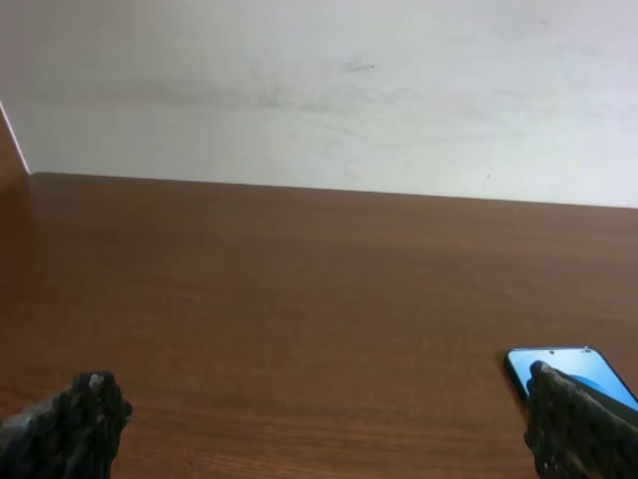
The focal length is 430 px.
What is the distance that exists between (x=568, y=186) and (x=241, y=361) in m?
0.496

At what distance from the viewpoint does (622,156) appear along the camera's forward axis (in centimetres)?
54.7

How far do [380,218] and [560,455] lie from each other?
467 mm

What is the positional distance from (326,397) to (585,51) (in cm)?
49.4

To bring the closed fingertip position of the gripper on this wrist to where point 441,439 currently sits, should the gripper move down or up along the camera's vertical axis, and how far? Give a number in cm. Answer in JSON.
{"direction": "down", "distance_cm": 9.5}

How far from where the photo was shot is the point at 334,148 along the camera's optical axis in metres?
0.597

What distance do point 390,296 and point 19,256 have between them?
0.397 m

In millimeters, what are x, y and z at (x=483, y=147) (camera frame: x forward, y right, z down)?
(568, 218, -123)

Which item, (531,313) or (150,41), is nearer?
(531,313)

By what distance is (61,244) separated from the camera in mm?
492

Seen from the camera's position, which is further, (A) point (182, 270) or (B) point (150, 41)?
(B) point (150, 41)

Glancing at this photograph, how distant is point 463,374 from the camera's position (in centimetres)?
32.3

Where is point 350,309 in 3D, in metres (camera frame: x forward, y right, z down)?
(0.391, 0.028, 0.063)

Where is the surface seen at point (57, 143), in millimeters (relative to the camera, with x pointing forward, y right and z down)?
(657, -394, -146)

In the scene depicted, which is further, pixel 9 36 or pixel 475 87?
pixel 9 36

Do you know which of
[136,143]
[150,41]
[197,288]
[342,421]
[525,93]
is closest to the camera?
[342,421]

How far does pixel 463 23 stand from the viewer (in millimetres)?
503

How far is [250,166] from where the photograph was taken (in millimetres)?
629

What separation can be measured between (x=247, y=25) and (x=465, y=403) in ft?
1.603

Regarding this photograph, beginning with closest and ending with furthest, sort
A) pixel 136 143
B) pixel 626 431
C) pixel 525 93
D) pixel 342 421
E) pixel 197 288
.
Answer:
pixel 626 431, pixel 342 421, pixel 197 288, pixel 525 93, pixel 136 143

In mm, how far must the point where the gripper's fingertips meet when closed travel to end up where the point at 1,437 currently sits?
57

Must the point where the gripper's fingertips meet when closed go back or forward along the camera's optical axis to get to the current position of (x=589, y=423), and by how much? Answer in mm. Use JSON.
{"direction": "back", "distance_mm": 20}

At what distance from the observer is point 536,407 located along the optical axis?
0.307 feet

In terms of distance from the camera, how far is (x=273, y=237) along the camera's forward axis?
1.652 ft

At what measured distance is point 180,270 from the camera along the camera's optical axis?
1.461ft

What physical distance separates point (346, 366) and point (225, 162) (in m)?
0.397

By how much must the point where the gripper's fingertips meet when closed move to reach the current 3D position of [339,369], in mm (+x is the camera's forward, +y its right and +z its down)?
(233, 14, 65)
